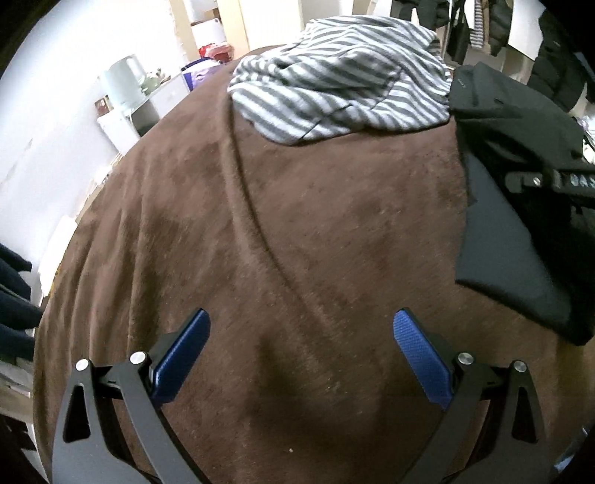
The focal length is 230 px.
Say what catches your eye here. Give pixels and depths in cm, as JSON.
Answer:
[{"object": "bare brown blanket", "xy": [260, 231], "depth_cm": 18.4}]

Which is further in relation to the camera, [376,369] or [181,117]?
[181,117]

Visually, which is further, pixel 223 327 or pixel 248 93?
pixel 248 93

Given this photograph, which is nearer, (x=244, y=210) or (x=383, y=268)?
(x=383, y=268)

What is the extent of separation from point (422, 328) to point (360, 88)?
0.946 ft

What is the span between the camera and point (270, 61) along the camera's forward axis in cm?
25.0

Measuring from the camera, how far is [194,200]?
20.3 centimetres

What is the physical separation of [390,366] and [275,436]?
0.091 m

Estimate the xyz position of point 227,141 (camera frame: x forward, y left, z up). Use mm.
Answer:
(234, 82, 120)

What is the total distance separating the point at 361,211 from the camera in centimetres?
18.7

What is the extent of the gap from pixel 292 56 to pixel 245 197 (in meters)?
0.226

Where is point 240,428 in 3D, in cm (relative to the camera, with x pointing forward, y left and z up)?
(11.5, 3.9, -12.3)

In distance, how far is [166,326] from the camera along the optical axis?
0.149 meters

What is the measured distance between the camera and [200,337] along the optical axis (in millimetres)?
99

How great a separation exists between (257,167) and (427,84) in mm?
285

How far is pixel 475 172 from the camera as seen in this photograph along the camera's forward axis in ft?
0.589

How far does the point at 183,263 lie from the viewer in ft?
0.570

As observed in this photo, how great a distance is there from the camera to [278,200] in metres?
0.198
